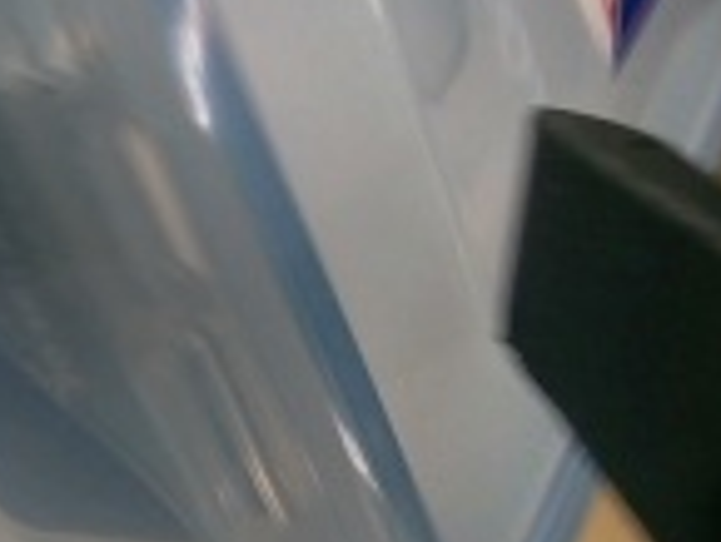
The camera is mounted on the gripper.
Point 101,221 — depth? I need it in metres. I'd estimate 0.088 metres.
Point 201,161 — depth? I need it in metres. I'd estimate 0.082 metres.
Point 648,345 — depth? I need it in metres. I'd estimate 0.094 metres.
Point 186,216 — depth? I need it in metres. I'd estimate 0.085 metres.
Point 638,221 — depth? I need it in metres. I'd estimate 0.093 metres.
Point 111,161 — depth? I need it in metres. I'd estimate 0.084 metres.
